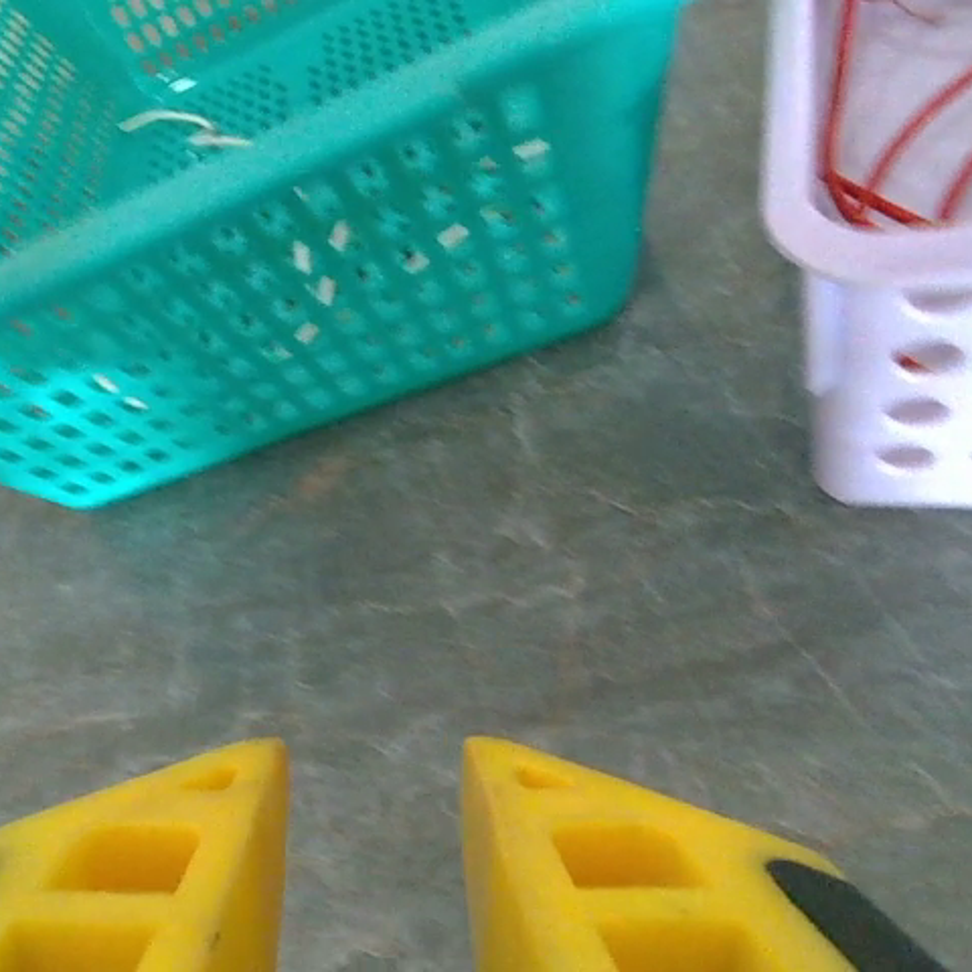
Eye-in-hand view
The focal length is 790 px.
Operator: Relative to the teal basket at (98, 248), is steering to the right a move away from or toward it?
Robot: away from
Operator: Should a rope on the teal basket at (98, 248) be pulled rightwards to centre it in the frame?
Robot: yes
